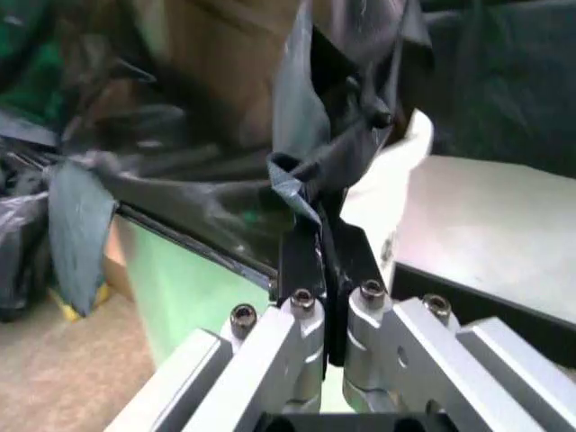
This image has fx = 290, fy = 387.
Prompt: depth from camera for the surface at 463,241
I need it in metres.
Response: 0.398 metres

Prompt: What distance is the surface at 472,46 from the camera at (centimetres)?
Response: 30.2 centimetres

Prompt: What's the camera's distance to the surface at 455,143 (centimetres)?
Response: 33.4 centimetres

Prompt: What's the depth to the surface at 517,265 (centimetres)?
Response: 36.1 centimetres

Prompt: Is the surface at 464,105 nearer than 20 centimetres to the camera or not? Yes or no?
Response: No

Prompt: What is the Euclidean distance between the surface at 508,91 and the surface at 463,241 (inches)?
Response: 6.2 inches

